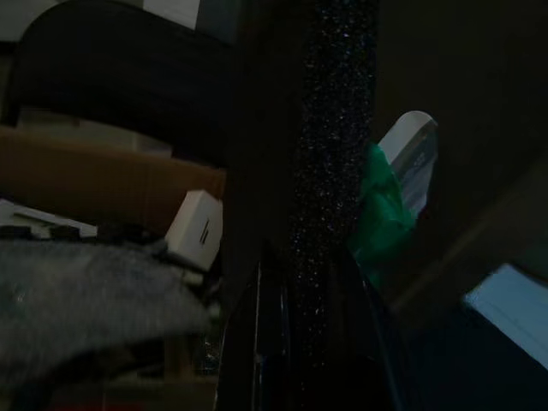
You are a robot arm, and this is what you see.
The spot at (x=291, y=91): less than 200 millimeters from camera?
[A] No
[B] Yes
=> B
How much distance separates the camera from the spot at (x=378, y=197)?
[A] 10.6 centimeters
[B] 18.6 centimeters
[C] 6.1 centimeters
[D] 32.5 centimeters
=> A
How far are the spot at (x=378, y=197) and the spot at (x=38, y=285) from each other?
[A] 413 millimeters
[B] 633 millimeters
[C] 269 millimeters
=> C
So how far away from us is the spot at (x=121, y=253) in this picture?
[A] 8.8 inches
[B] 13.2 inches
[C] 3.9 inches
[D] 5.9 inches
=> B
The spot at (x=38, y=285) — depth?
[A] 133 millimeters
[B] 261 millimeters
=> B
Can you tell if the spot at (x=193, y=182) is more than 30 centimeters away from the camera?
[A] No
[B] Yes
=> B
